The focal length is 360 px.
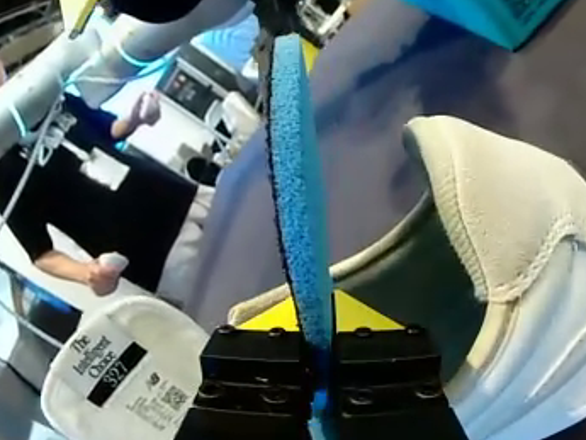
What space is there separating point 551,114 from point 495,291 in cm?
17.3

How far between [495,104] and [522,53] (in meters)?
0.052

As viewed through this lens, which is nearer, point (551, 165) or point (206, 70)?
point (551, 165)

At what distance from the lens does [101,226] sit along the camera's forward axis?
0.889 m

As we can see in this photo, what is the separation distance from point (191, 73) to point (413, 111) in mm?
4807

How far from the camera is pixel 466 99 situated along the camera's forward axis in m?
0.252

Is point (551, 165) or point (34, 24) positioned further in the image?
point (34, 24)

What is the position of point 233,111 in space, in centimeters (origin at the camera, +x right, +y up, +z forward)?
(-67.7, 119.3, 382.3)

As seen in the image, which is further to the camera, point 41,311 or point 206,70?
point 206,70

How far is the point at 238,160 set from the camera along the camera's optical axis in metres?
0.909

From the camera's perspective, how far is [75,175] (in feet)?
2.827

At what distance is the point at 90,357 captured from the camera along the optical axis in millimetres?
121

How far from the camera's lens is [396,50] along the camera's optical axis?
1.359ft

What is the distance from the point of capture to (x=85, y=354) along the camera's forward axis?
120mm

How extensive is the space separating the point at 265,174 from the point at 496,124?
456 millimetres

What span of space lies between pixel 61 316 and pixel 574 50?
302.7cm

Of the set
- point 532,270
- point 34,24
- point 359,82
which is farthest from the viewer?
point 34,24

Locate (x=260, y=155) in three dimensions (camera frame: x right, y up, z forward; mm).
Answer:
(-68, 133, 733)

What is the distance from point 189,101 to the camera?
4334 millimetres

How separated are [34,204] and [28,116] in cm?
38.4

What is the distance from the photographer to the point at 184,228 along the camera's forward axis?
0.967 meters

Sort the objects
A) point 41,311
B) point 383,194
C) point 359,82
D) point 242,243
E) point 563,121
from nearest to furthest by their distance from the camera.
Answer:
point 563,121
point 383,194
point 359,82
point 242,243
point 41,311

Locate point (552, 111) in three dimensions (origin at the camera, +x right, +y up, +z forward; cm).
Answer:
(15.9, 6.1, 17.0)
